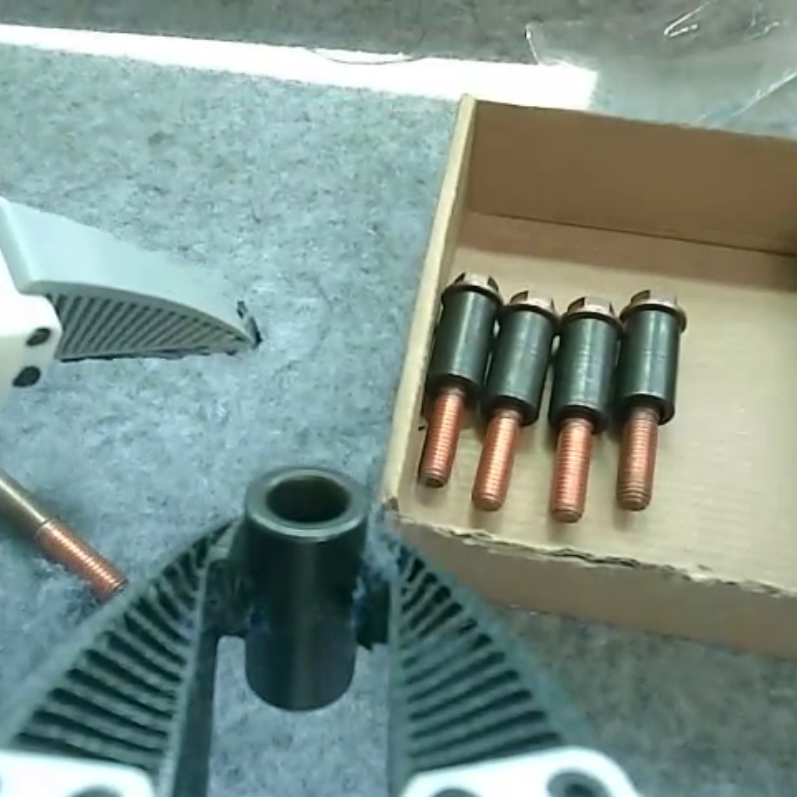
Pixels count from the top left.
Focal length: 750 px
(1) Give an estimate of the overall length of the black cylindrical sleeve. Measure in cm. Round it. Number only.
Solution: 4
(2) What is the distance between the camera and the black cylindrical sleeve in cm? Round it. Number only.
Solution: 11
